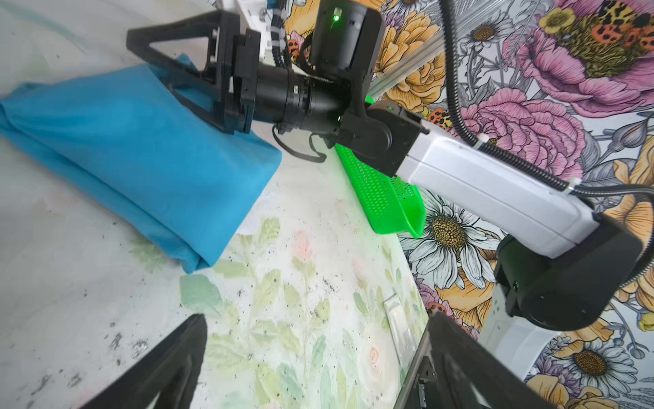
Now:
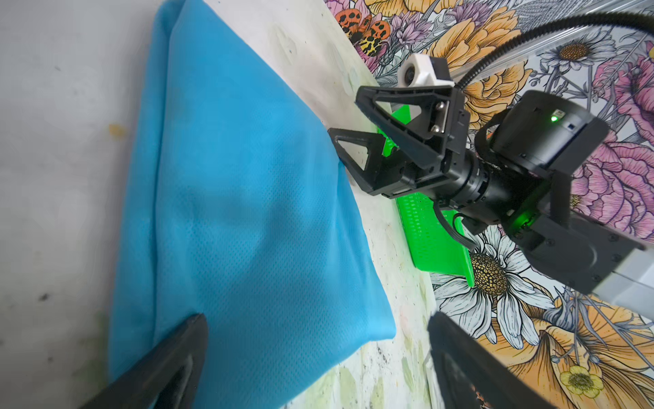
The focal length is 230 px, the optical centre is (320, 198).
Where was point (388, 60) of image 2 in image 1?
hidden
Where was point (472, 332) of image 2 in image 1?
[445, 284]
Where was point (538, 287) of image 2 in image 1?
[488, 233]
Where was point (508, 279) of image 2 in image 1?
[464, 232]
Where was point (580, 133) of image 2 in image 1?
moved
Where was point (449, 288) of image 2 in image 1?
[421, 250]
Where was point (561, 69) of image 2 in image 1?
[476, 49]
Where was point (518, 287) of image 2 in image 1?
[474, 237]
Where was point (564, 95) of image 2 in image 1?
[482, 70]
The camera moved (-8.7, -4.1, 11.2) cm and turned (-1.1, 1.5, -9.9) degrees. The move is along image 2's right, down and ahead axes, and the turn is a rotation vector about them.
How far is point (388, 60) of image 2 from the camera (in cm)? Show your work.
In image 1: hidden, so can't triangulate
Estimated depth ≈ 58.1 cm
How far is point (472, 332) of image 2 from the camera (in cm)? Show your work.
In image 1: (445, 284)
Lens distortion: small, but non-square pixels can throw off triangulation
Estimated depth ≈ 61.5 cm
